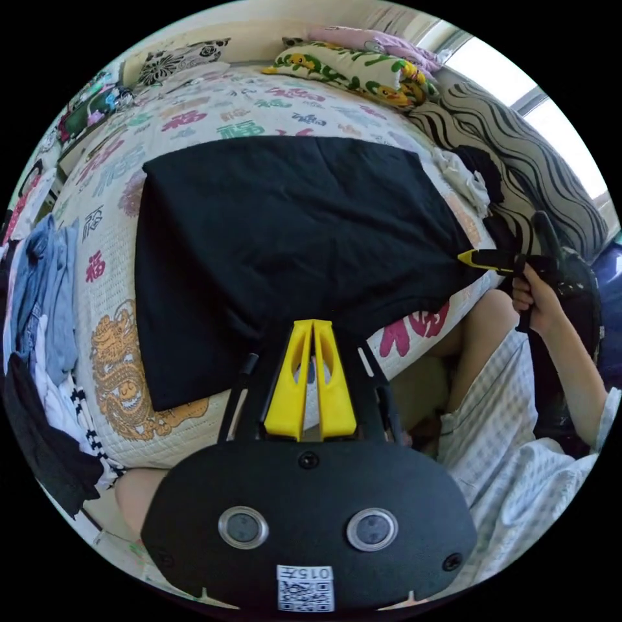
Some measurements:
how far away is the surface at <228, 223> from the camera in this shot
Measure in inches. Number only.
8.3
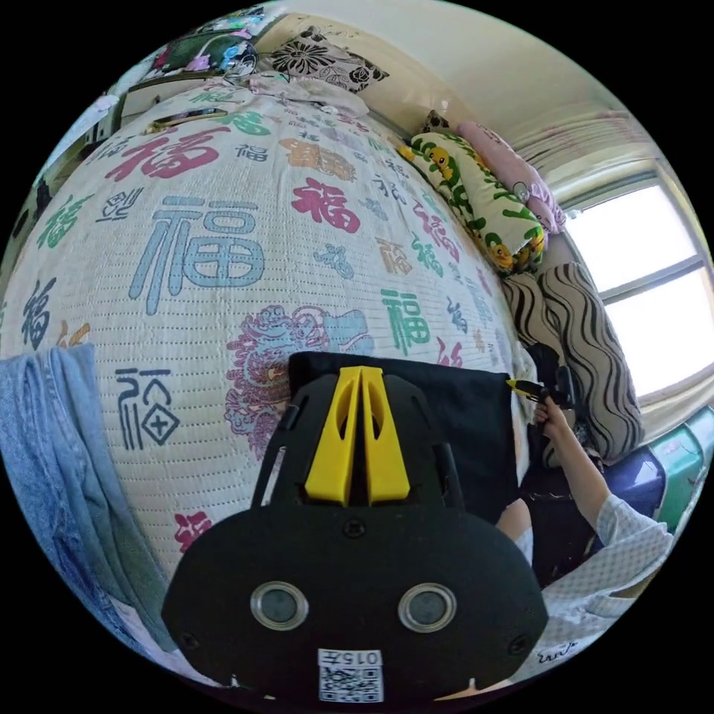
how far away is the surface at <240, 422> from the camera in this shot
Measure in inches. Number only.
7.0
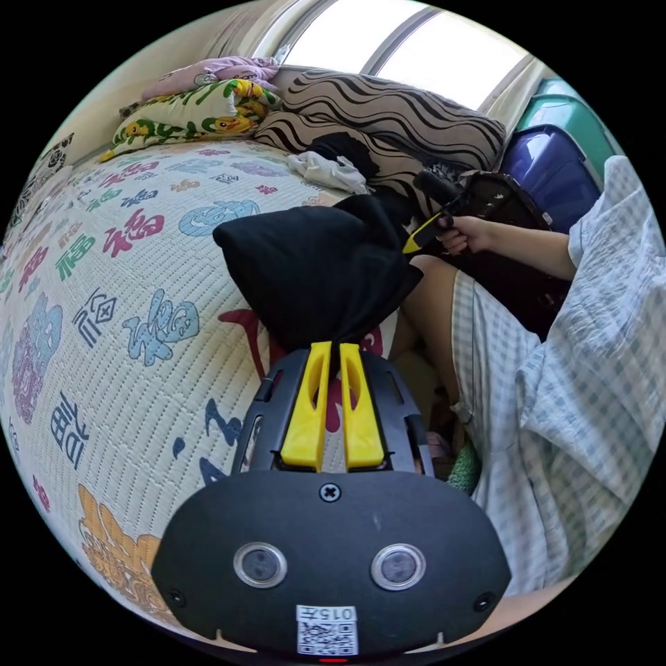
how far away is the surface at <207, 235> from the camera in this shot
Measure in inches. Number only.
10.2
